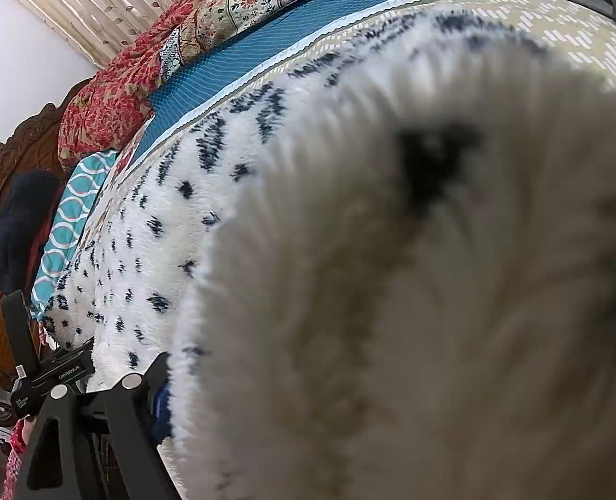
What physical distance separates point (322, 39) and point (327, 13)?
0.123 m

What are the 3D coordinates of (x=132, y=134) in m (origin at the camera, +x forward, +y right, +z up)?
(0.754, -0.587, 0.384)

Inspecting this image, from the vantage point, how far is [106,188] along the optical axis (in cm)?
71.6

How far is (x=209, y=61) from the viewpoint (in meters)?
0.558

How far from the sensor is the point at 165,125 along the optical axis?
0.523 meters

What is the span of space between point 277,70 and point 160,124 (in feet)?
1.387

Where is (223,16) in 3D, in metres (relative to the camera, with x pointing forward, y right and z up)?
(0.474, -0.201, 0.551)

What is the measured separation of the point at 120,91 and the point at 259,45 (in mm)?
653

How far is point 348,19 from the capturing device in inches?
10.37

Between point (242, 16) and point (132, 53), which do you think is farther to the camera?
point (132, 53)

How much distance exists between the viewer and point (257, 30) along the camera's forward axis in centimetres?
47.6

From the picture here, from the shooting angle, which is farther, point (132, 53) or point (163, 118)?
point (132, 53)

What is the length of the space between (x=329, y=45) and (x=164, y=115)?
52.6 cm

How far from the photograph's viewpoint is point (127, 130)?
0.734 metres

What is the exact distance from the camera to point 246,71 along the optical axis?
14.63 inches

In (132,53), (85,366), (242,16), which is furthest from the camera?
(132,53)

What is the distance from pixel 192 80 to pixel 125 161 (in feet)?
1.061

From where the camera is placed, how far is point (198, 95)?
47.0 cm

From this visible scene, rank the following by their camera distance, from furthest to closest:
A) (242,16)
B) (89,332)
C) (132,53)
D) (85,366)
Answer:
(132,53), (242,16), (89,332), (85,366)

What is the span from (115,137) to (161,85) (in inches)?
11.31

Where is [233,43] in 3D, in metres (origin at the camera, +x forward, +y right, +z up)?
(0.522, -0.179, 0.491)

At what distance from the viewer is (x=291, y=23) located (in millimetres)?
379
